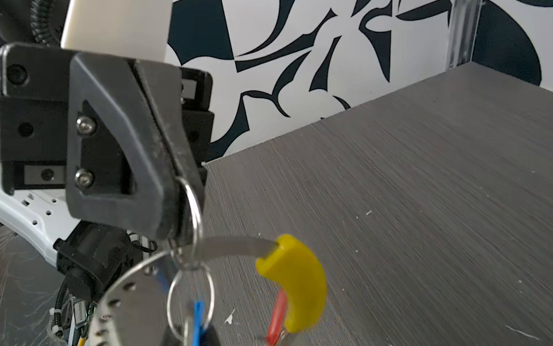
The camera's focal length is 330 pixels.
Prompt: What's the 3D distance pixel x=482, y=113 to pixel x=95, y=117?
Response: Around 0.677 metres, point to point.

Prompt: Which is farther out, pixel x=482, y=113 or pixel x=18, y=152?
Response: Pixel x=482, y=113 is farther.

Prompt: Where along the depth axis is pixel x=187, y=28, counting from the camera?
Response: I'd estimate 0.578 metres.

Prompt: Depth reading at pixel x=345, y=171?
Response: The depth is 0.598 metres.

